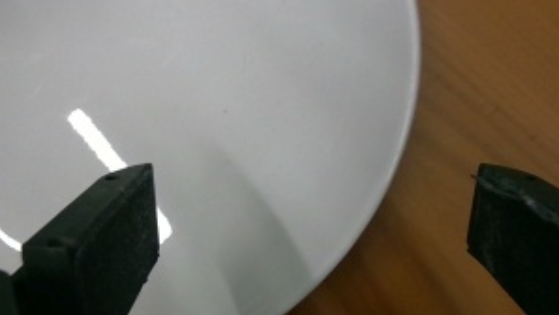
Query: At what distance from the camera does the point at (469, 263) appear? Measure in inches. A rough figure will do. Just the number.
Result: 5
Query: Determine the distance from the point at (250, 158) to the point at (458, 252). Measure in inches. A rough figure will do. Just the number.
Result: 3
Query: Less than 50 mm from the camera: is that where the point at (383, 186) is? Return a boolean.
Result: false
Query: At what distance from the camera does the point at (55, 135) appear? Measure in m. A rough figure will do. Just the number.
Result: 0.15
